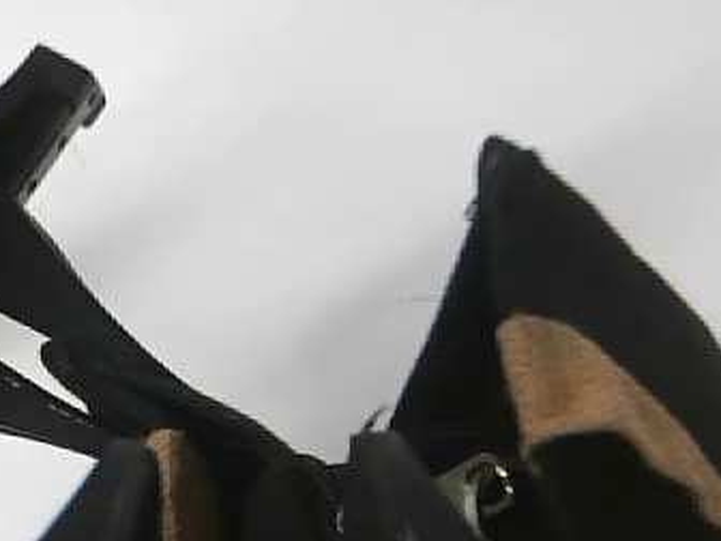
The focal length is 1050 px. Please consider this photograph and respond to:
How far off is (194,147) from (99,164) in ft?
0.205

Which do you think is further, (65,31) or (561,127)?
(65,31)

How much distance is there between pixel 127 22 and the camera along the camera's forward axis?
624 millimetres

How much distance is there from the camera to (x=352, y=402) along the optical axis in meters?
0.440

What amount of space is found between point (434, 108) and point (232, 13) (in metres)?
0.154

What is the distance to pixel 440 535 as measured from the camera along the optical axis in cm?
9.5

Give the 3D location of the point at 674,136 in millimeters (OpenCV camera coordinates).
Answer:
(125, -54, 440)

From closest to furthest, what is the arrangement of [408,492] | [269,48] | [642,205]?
[408,492], [642,205], [269,48]

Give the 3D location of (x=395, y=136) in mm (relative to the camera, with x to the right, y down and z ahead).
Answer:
(16, -63, 498)

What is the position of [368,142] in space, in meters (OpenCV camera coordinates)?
(0.003, -0.061, 0.504)

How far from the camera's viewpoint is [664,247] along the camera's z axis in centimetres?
41.9

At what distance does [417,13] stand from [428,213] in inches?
4.64

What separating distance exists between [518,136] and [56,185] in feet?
0.866

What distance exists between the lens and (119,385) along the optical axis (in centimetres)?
24.2

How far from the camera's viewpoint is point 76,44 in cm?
63.5

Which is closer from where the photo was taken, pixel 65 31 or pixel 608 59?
pixel 608 59

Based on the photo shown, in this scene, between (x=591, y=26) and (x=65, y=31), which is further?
(x=65, y=31)

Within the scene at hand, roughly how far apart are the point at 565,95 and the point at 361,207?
10.1 centimetres

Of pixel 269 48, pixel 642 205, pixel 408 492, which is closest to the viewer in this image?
pixel 408 492

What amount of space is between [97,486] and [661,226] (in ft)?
1.164

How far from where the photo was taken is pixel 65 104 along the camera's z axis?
302mm

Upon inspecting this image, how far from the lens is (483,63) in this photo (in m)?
0.499

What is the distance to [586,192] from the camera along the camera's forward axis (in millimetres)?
444
